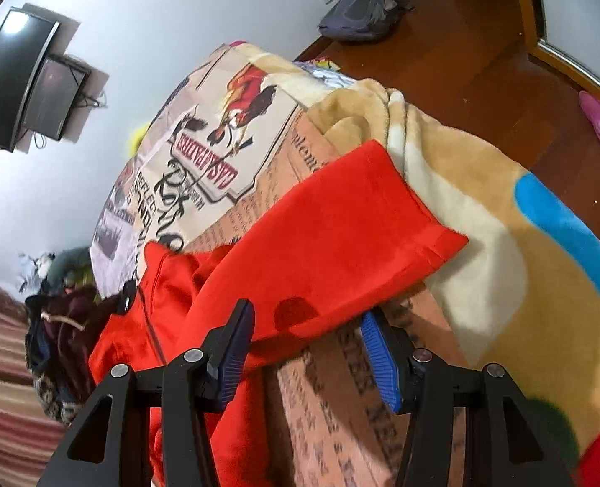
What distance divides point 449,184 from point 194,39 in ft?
4.34

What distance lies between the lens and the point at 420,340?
101 mm

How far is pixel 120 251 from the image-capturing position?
54.9 cm

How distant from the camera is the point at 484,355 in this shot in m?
0.09

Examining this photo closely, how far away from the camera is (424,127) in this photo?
0.17 metres

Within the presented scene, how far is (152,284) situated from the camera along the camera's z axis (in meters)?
0.30

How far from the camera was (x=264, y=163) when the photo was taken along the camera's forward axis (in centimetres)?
30.1

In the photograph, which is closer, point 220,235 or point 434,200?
point 434,200

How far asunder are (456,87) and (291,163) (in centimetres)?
82.5

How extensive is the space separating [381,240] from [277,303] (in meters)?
0.06

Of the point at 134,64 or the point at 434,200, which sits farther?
the point at 134,64

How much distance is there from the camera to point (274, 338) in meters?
0.12

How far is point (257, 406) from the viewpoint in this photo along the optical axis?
123mm

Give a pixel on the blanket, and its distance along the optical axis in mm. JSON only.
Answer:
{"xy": [501, 267], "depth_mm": 103}

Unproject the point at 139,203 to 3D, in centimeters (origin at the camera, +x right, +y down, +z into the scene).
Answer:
(-37.9, -9.3, 51.6)

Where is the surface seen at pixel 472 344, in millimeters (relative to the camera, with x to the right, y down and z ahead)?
(83, 49, 97)

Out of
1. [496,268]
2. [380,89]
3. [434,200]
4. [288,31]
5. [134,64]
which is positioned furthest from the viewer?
[288,31]

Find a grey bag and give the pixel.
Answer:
(357, 8)

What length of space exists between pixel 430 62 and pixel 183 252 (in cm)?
103.2
